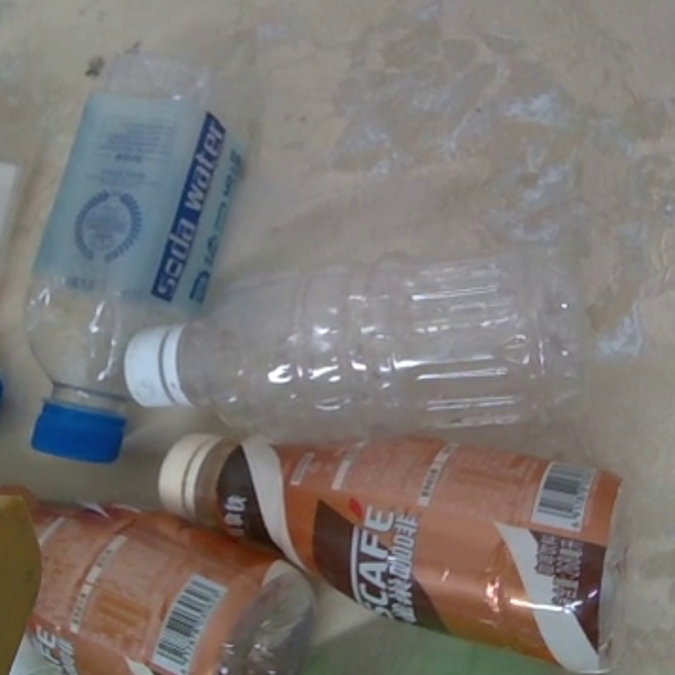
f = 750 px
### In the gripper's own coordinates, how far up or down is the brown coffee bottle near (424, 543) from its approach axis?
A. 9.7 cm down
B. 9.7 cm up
A.

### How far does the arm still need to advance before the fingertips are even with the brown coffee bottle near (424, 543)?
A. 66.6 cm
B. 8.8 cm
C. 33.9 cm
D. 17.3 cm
B.

